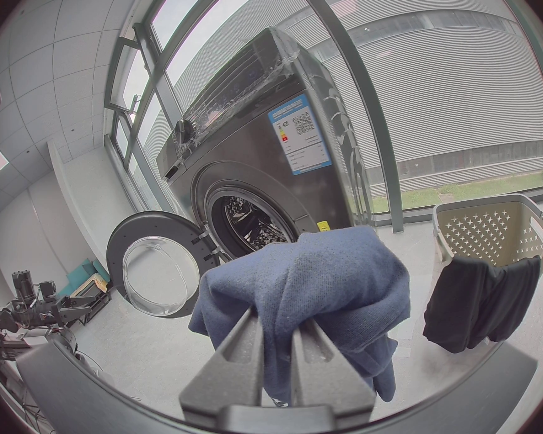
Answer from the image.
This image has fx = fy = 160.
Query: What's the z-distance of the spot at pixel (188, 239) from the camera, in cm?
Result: 52.5 cm
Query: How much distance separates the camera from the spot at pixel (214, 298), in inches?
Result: 3.6 in
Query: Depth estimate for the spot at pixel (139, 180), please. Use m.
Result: 2.769 m
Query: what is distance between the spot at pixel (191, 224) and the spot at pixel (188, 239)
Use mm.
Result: 52 mm
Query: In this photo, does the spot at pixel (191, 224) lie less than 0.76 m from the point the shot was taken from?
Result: Yes
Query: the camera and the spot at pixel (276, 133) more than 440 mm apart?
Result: No
